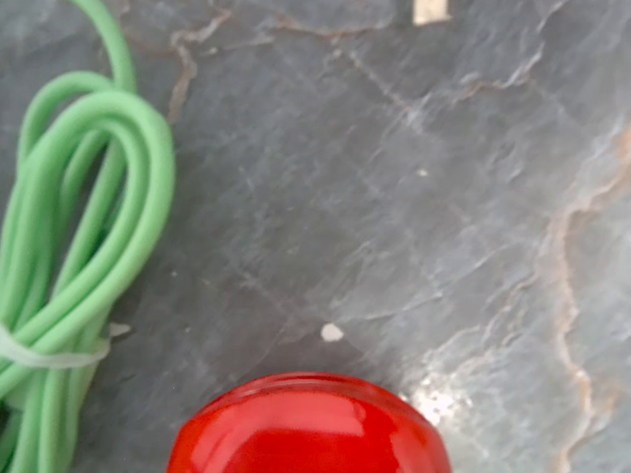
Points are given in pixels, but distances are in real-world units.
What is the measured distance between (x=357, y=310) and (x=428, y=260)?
0.020 m

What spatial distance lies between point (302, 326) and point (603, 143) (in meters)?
0.080

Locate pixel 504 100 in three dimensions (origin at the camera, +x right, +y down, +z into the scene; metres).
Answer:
(0.043, -0.029, 0.101)

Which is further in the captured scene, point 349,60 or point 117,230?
point 349,60

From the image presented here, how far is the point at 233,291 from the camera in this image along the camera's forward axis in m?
0.096

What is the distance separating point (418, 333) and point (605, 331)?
0.045 m

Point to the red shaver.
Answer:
(307, 450)

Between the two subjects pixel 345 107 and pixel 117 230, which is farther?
pixel 345 107

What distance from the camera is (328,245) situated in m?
0.098

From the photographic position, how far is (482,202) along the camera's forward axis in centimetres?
10.0

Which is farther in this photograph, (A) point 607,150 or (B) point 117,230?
(A) point 607,150

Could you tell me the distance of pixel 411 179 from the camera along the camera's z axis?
0.325 feet

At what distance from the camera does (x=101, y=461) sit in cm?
9.4

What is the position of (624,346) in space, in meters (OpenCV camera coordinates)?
(0.073, 0.025, 0.100)

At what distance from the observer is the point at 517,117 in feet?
0.330

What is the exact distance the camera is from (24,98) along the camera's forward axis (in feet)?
0.313

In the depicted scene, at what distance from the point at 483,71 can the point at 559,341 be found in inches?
2.41

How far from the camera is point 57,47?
9.6 cm
